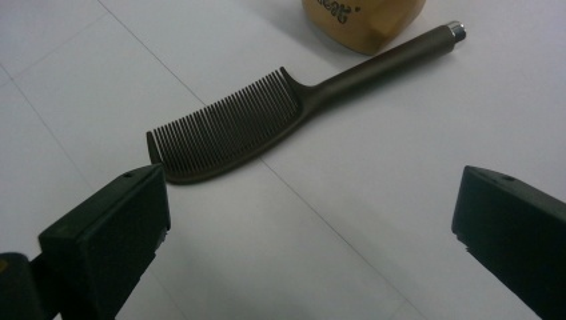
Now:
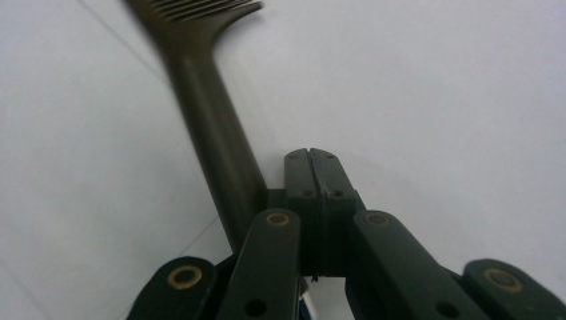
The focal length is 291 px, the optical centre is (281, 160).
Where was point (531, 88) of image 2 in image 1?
out of view
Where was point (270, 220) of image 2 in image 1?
on the gripper
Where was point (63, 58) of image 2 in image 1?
[256, 207]
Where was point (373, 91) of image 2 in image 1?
hidden
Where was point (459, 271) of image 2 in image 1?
out of view
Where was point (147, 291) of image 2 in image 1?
on the gripper
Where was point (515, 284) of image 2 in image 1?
on the gripper
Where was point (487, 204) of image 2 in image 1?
out of view
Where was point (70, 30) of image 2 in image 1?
[260, 187]
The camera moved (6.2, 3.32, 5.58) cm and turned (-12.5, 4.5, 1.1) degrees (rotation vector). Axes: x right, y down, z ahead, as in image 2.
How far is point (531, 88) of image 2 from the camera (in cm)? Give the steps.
In image 1: out of view, so can't triangulate
Depth ≈ 11.5 cm
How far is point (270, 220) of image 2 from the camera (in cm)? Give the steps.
In image 1: it moves with the camera, so can't triangulate
Depth ≈ 7.1 cm
